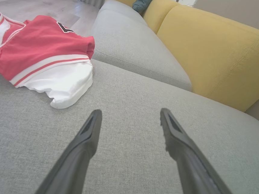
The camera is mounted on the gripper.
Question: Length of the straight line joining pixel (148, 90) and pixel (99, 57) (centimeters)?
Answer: 30.6 cm

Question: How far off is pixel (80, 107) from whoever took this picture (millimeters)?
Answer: 255 mm

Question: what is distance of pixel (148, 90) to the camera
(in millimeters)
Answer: 396 mm

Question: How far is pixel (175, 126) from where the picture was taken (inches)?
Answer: 3.4 in

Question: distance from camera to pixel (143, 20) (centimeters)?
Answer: 181.7 cm

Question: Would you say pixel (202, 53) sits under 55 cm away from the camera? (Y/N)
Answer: N

